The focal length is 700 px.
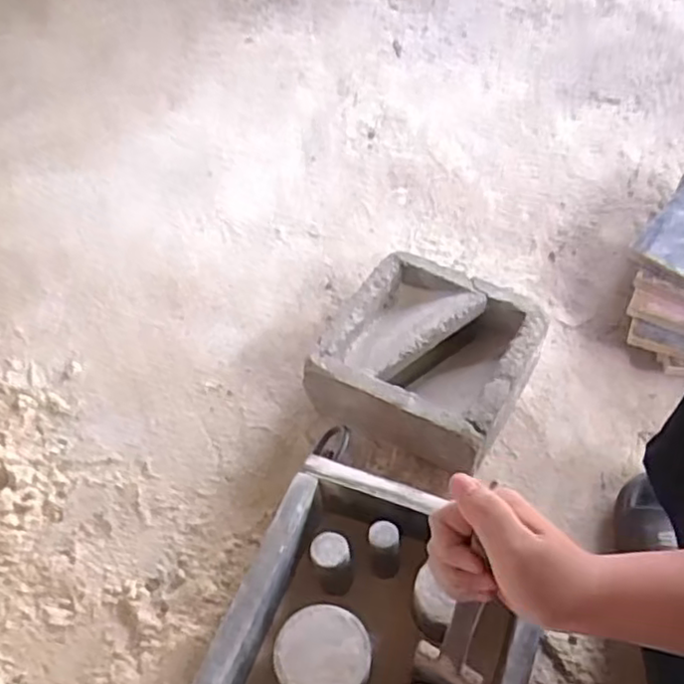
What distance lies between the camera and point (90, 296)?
2.908 feet

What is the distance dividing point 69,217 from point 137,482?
15.02 inches

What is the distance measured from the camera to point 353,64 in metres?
1.134

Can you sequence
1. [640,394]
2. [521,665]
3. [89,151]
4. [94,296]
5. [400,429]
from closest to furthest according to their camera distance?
[521,665] → [400,429] → [640,394] → [94,296] → [89,151]

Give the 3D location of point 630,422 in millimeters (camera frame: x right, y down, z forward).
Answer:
(337, 95, 772)

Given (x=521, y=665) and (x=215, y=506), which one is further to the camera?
(x=215, y=506)

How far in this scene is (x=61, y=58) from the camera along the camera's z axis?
3.810 feet

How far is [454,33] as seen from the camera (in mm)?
1197

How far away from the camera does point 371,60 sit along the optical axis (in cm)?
114.4

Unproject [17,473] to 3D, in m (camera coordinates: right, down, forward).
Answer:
(-0.336, 0.144, 0.763)

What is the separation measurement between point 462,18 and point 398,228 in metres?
0.484

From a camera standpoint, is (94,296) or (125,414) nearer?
(125,414)

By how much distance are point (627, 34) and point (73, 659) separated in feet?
4.184

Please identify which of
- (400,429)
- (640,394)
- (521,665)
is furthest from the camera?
(640,394)

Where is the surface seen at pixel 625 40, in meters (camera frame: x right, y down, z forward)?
(0.500, -0.518, 1.235)

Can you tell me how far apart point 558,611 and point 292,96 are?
0.892 m

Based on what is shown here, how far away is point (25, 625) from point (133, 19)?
92.7 cm

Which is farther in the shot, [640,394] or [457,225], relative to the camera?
[457,225]

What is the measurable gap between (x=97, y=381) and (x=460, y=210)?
1.678ft

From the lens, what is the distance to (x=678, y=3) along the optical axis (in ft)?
4.365

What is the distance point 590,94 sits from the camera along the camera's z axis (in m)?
1.149

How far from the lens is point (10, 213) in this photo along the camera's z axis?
95.7 cm

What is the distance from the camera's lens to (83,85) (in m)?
1.105
